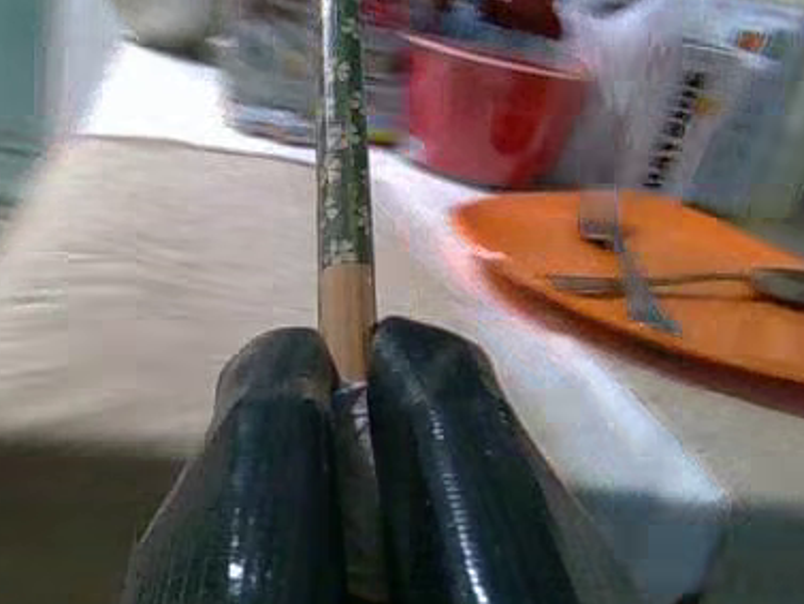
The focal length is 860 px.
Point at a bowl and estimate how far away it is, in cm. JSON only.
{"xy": [489, 114], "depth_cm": 55.1}
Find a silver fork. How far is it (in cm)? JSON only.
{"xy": [598, 210], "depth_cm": 49.9}
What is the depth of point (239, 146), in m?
0.55
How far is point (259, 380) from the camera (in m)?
0.08
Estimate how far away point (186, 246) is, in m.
0.36
